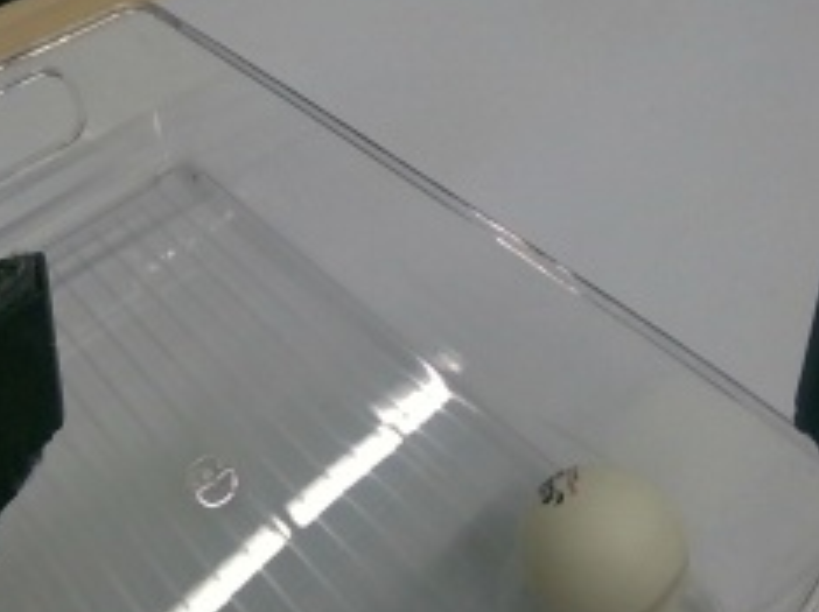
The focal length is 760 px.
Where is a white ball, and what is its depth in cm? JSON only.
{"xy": [600, 536], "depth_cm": 17.4}
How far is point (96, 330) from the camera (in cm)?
26.9
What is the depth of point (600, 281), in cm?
27.9
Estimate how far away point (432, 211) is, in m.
0.304
